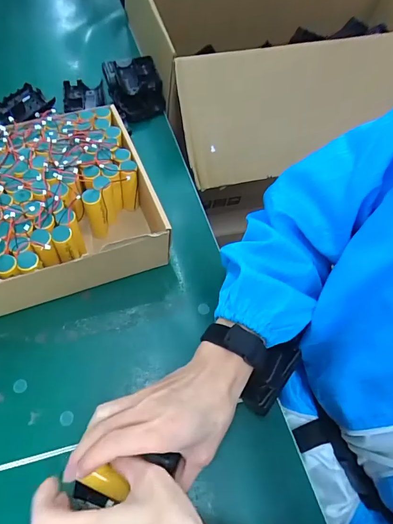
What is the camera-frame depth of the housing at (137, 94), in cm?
60.9
